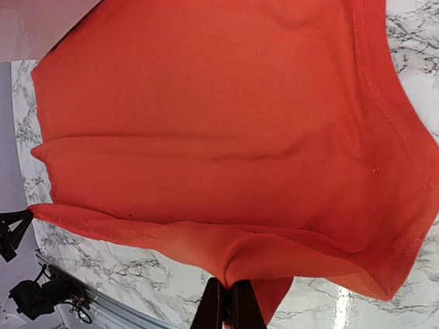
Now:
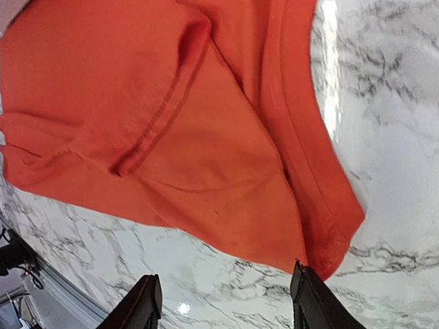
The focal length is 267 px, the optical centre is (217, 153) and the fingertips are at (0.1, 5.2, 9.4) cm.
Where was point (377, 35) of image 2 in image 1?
[432, 28]
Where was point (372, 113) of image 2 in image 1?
out of view
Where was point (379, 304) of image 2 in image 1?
out of view
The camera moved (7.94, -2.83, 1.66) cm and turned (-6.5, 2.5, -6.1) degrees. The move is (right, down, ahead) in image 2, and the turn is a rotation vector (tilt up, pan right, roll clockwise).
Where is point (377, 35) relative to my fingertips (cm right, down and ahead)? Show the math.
Same point in image 1: (432, 28)
Lens distortion: too large to triangulate
Estimated depth ~ 12.3 cm
Right of the camera ~ 9.2 cm
Down from the camera ~ -6.7 cm
Offset = (right, down, depth) - fingertips = (9.2, -6.7, 12.3) - (0.1, 5.2, 9.4) = (9.1, -11.9, 2.9) cm
If I closed now, would that point be between the fingertips? no
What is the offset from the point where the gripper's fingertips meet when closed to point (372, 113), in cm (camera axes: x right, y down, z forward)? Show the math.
Same point in image 1: out of view, so can't triangulate
Estimated depth ~ 13.4 cm
Right of the camera ~ 8.9 cm
Down from the camera ~ -2.3 cm
Offset = (right, down, depth) - fingertips = (8.9, -2.3, 13.4) - (0.1, 5.2, 9.4) = (8.8, -7.5, 4.0) cm
If I closed now, would that point be between the fingertips? no
